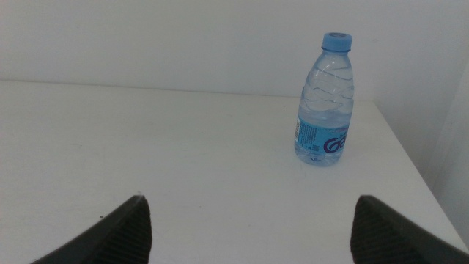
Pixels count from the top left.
- please estimate depth for the bottle at pixel (325, 103)
Measure in mm.
- 388 millimetres
- teleop here, will the bottle at pixel (325, 103) fit between the pads at 30 millimetres open? Answer yes or no.
- no
- What's the span of the bottle at pixel (325, 103) along its longest direction? Measure in mm.
- 164 millimetres
